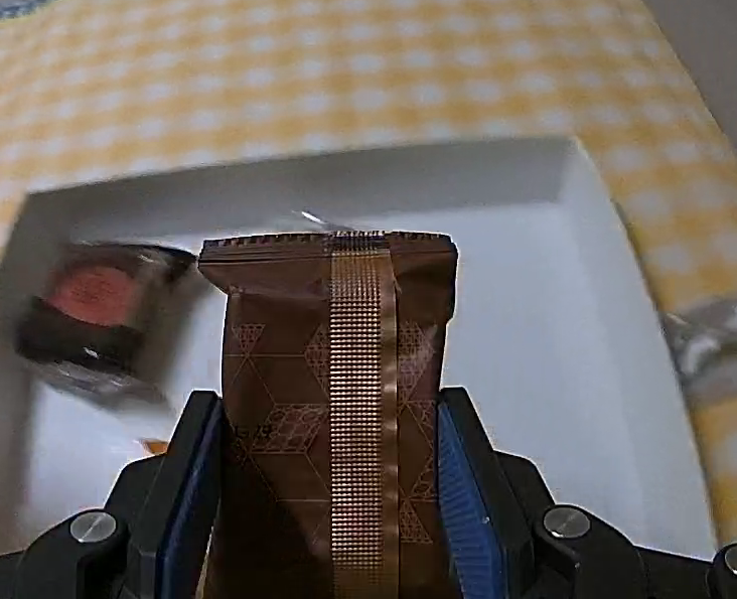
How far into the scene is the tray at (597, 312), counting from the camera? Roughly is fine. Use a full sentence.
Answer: The camera's distance to the tray at (597, 312) comes out to 30 centimeters.
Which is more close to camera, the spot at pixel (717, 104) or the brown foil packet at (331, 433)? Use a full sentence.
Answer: Between the spot at pixel (717, 104) and the brown foil packet at (331, 433), the one that comes first in depth is the brown foil packet at (331, 433).
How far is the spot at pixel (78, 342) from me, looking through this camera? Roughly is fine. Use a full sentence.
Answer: The distance between the lens and the spot at pixel (78, 342) is 28 centimeters.
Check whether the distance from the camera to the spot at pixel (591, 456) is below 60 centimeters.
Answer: yes
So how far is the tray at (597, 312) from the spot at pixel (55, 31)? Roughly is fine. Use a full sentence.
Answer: As the crow flies, the tray at (597, 312) to the spot at pixel (55, 31) is 50 centimeters.
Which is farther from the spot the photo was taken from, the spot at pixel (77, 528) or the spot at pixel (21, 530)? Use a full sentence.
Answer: In this photo, of the spot at pixel (77, 528) and the spot at pixel (21, 530), the more distant one is the spot at pixel (21, 530).
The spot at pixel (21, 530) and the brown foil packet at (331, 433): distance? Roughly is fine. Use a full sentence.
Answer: From the spot at pixel (21, 530) to the brown foil packet at (331, 433) it is 23 centimeters.
